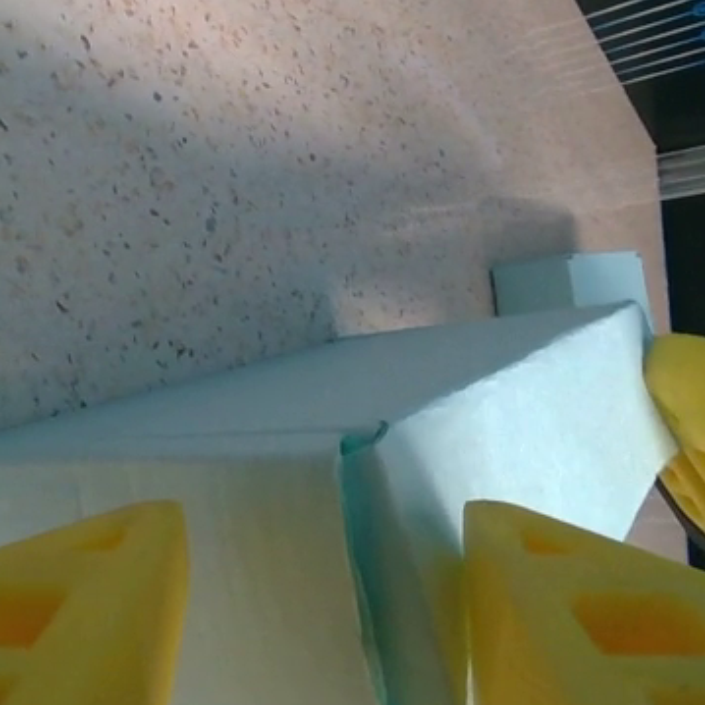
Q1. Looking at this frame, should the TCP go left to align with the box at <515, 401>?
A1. no

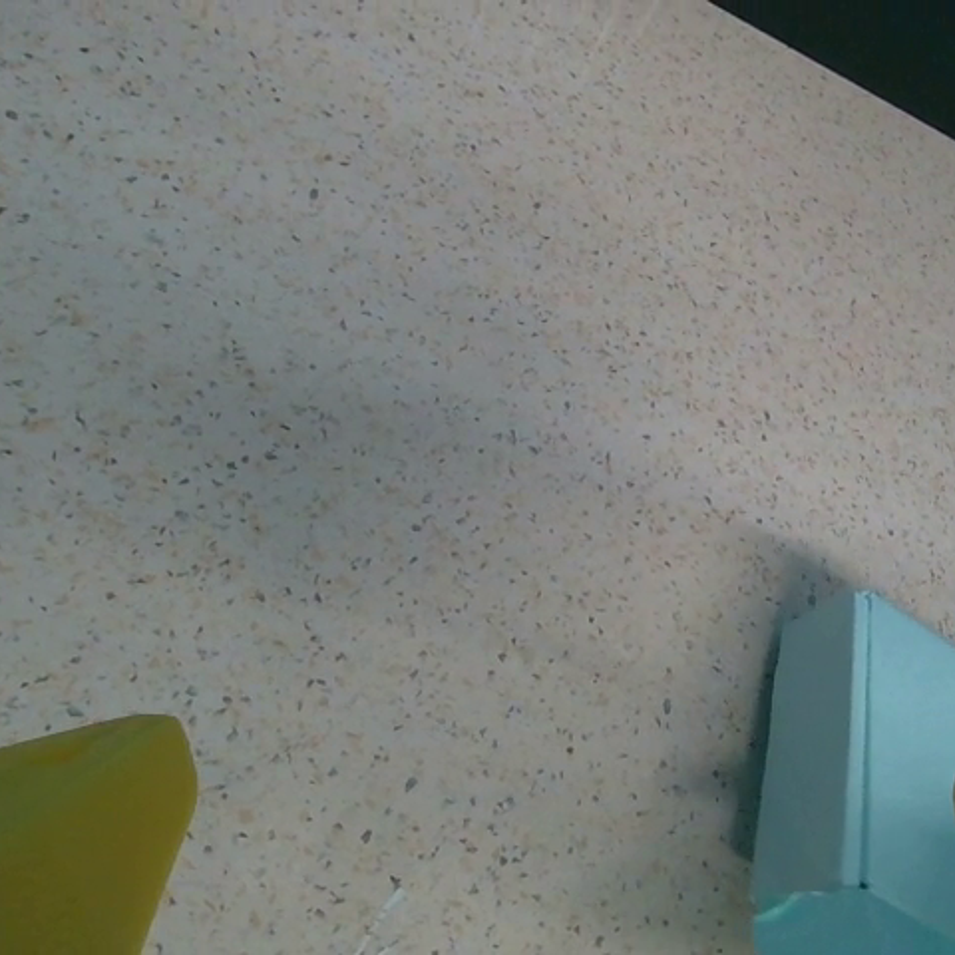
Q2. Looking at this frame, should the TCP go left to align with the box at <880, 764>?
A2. no

